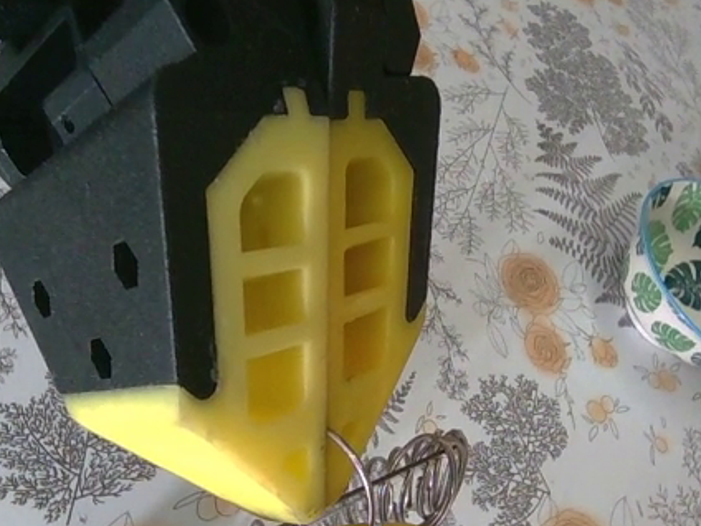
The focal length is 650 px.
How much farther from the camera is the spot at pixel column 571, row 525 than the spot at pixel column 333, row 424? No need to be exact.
199 millimetres.
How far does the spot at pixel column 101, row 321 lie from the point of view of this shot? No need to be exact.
84 millimetres.
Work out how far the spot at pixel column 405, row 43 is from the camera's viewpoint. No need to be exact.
97 millimetres.
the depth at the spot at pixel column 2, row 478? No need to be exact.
228 millimetres.
